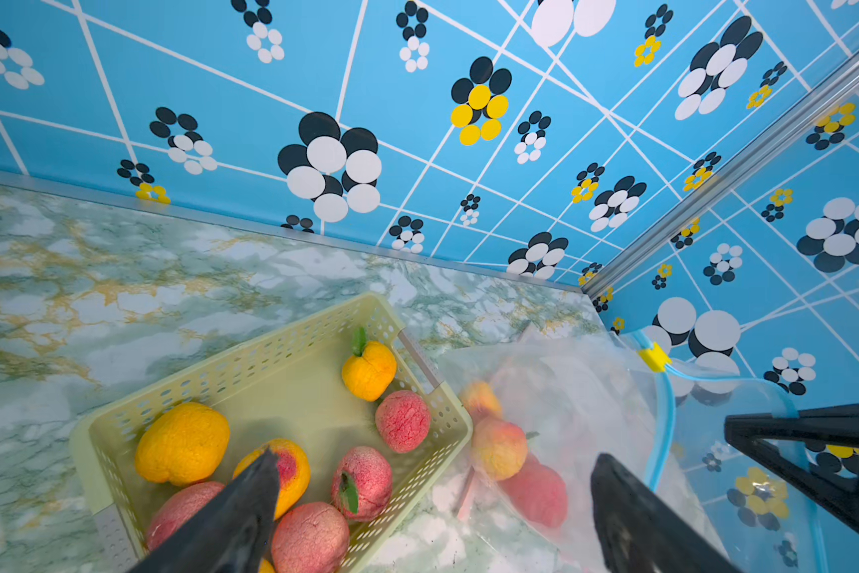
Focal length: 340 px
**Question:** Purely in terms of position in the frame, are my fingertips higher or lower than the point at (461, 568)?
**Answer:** higher

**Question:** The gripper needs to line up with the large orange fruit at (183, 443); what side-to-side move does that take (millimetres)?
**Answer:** left 214 mm

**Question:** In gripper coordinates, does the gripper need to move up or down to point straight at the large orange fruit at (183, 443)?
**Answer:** down

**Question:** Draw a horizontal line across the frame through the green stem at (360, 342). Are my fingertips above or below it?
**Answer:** below

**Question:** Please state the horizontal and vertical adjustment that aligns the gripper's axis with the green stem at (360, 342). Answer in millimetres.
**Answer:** left 88 mm and down 171 mm

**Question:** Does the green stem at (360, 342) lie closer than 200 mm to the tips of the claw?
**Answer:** no

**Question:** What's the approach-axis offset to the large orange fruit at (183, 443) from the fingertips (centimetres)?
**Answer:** roughly 13.9 cm

